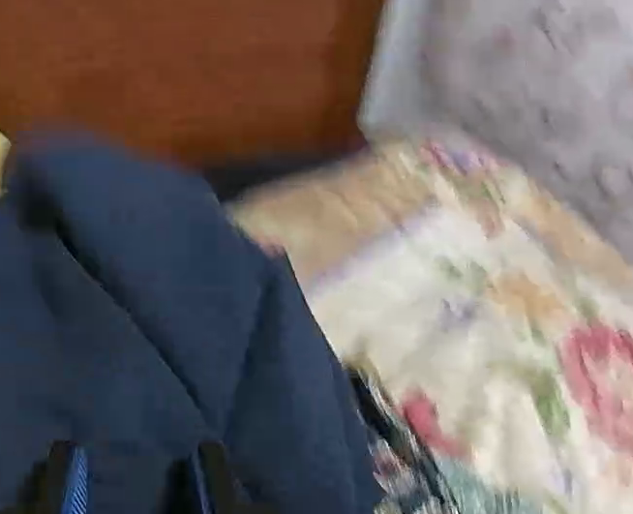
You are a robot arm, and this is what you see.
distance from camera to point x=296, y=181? 824mm
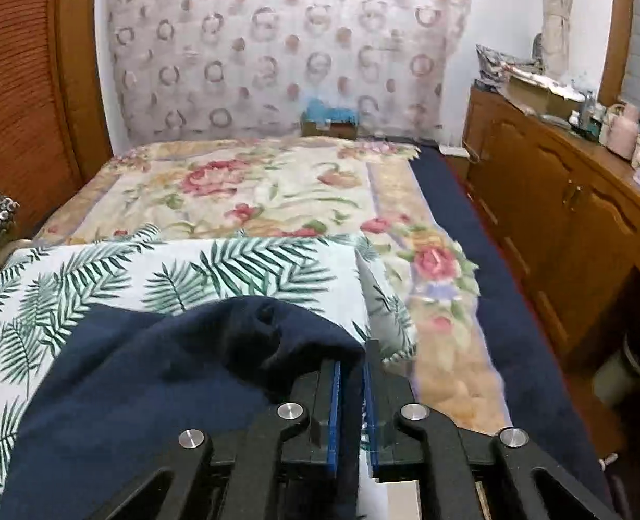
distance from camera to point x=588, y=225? 792mm
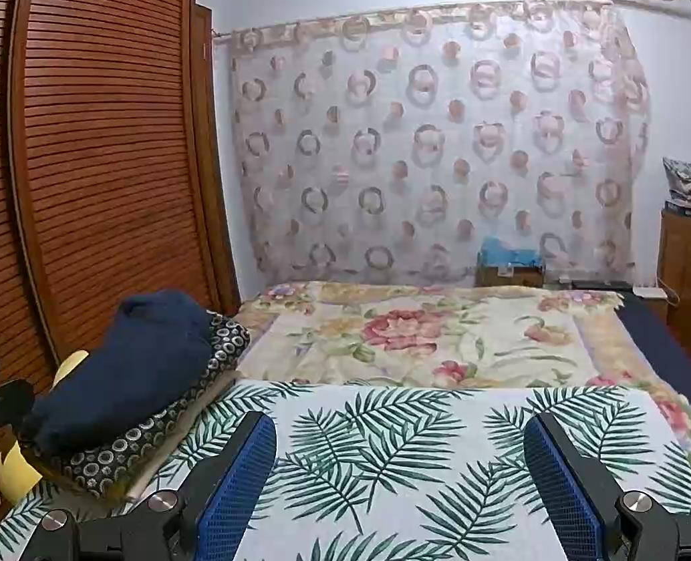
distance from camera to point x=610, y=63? 1480mm
